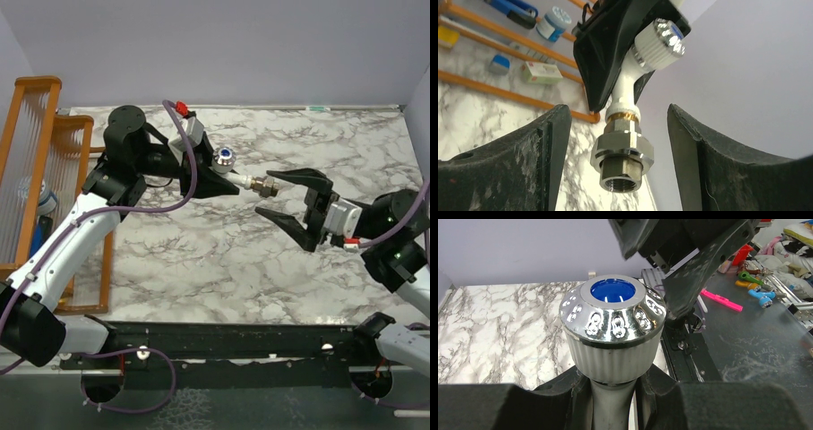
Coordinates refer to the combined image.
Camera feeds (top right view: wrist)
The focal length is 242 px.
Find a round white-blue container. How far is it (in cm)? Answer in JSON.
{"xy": [553, 19], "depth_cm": 59.4}
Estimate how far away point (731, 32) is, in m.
0.809
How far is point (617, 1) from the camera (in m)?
0.222
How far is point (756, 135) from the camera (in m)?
0.641
